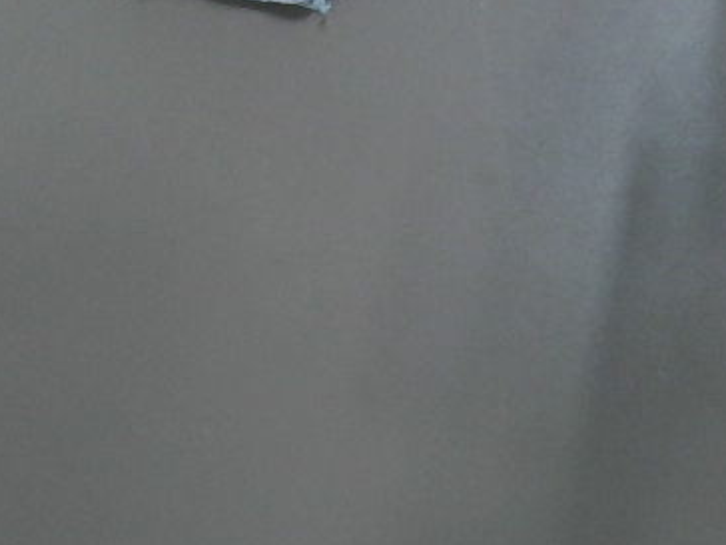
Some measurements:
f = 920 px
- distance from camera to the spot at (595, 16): 0.493 m
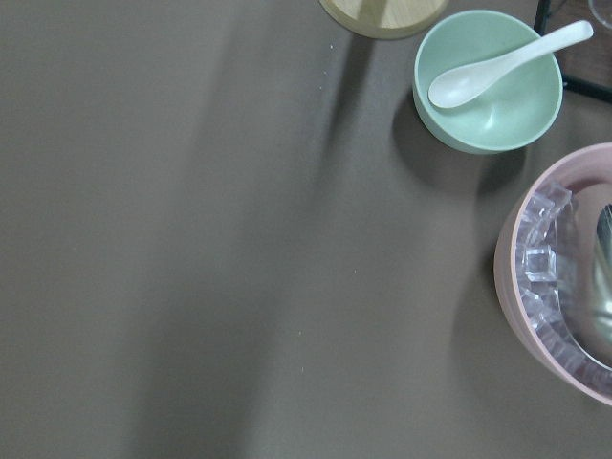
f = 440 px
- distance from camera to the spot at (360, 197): 0.424 m
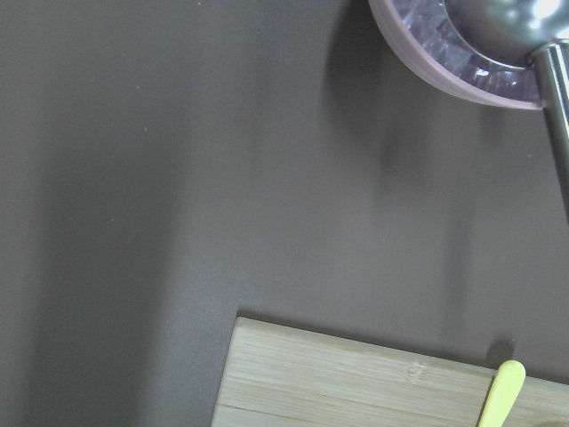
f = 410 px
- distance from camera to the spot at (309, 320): 0.325 m
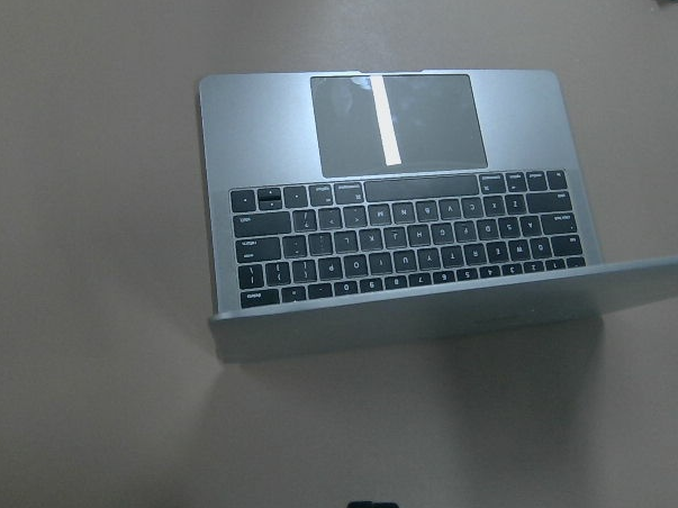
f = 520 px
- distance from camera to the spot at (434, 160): 0.415 m
